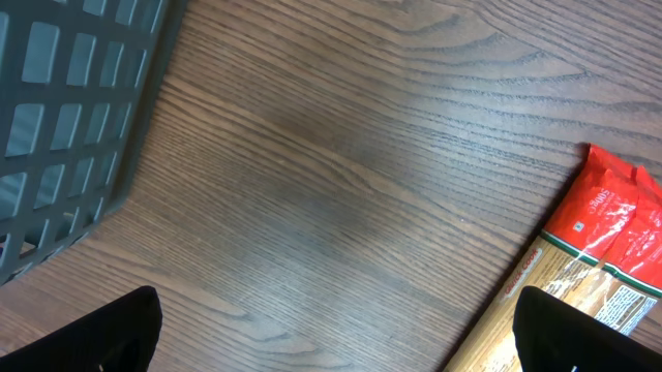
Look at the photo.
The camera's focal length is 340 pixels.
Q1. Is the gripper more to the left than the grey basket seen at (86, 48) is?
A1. No

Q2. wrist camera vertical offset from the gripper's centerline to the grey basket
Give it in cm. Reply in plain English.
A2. Moving 6.2 centimeters up aligns it.

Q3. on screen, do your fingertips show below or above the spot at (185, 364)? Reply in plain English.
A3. The fingertips appear above the spot at (185, 364) in the picture.

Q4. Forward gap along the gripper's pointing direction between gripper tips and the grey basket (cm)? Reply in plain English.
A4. 10.7 centimeters from the fingertips.

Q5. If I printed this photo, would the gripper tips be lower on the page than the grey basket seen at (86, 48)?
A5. Yes.

